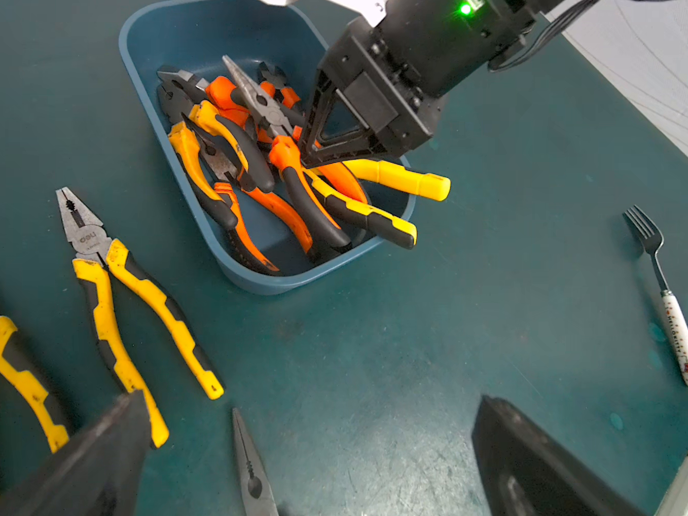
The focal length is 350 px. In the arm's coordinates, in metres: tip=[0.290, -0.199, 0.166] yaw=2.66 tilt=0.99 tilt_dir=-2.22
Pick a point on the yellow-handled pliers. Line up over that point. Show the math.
Yellow-handled pliers: pixel (100, 252)
Spot straight below the gripper: (255, 421)
Error right in the image: about -0.114 m
Error up in the image: about 0.096 m
Image right, in the arm's axes = (cos(yaw), sin(yaw)) = (cos(2.66), sin(2.66)) = (-0.886, 0.463)
Image up, in the arm's axes = (-sin(yaw), cos(yaw)) = (-0.463, -0.886)
Move = error right * image right + error up * image up = -0.114 * (-0.886, 0.463) + 0.096 * (-0.463, -0.886) = (0.057, -0.138) m
Goal = tip + move = (0.290, -0.199) + (0.057, -0.138) = (0.347, -0.337) m
Length of the move = sqrt(0.057^2 + (-0.138)^2) = 0.149 m
Lined up before the move (within 0.02 m)? 0.149 >= 0.02, so no
